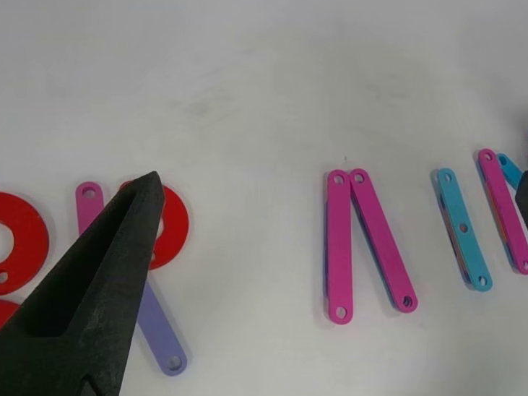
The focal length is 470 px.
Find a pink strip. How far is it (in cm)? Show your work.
Position in the image: (506, 215)
Opposite edges: (483, 150), (526, 274)
Size in the image = √((526 - 483)² + (274 - 150)²) = 131 px
Actual size ≈ 12.8 cm
Depth = focal length × actual size / size in the image = 470 × 12.8 / 131 = 45.9 cm
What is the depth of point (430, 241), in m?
0.420
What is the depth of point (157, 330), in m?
0.318
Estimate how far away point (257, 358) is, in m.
0.339
